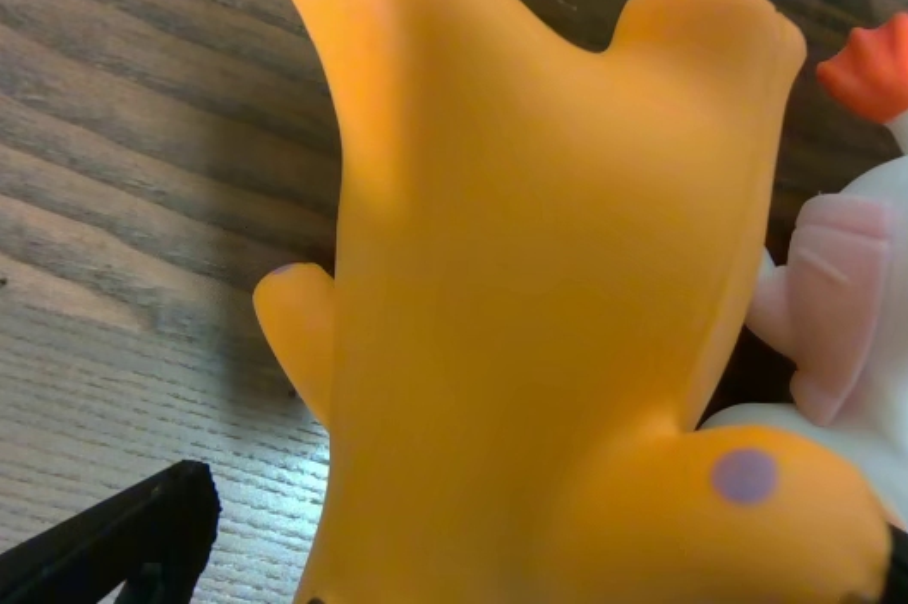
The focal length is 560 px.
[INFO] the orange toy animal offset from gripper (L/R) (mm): right: 5
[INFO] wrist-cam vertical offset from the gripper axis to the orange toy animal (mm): up: 33
